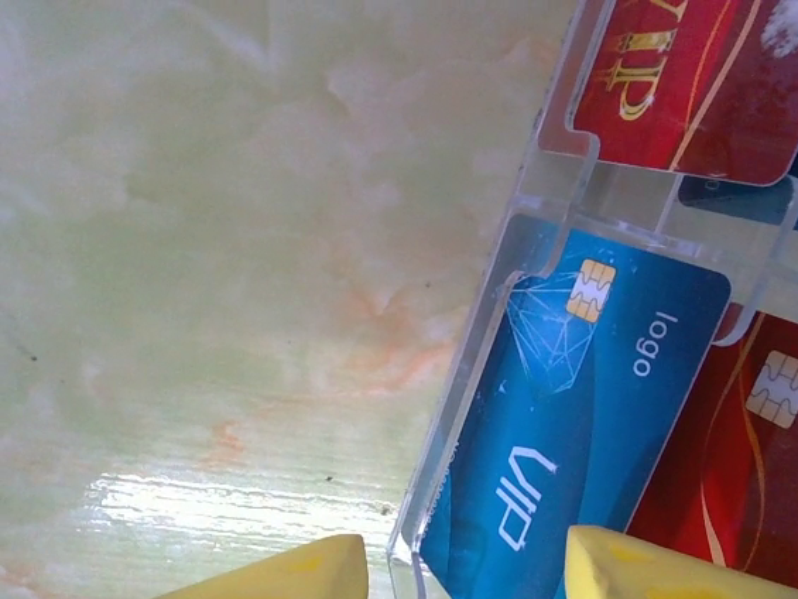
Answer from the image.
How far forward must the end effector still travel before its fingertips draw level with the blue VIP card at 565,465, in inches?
0.6in.
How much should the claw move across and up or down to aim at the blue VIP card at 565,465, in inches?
Right: 0.8in; up: 0.3in.
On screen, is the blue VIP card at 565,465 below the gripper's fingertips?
No.
